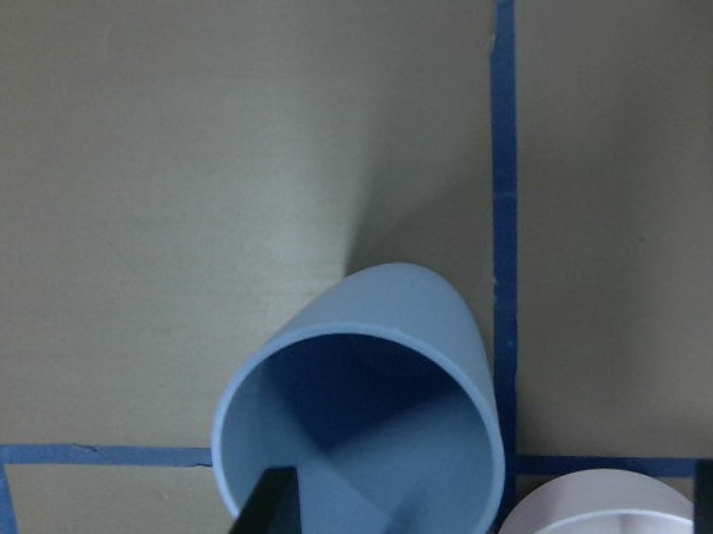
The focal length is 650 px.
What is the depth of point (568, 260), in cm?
28.5
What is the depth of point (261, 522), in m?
0.12
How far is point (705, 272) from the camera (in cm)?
28.3
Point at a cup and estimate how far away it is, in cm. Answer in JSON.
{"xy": [369, 393], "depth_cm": 28.4}
